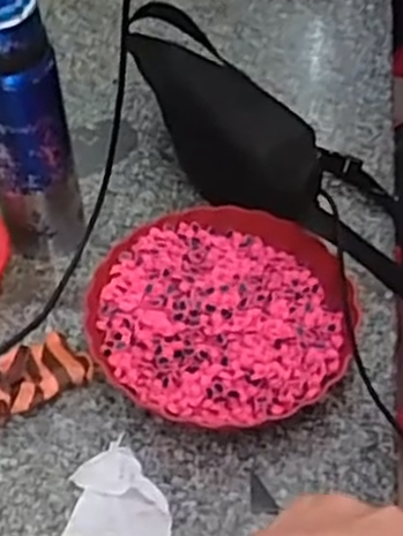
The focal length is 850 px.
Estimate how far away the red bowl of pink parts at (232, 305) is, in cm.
79.9
